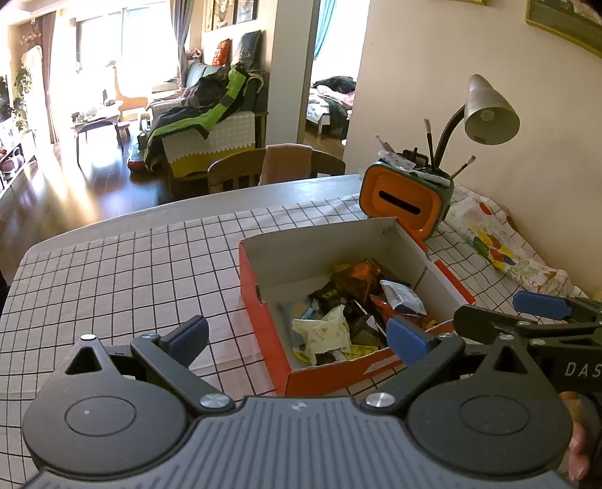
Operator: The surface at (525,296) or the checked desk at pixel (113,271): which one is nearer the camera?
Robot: I'd say the surface at (525,296).
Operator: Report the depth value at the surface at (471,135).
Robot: 51 centimeters or so.
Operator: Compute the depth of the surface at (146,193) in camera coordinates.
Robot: 212 centimeters, roughly.
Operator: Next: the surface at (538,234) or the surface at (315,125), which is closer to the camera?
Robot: The surface at (538,234) is closer.
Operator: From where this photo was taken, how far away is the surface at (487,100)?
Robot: Close to 42 centimeters.
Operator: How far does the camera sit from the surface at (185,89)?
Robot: Somewhere near 280 centimeters.
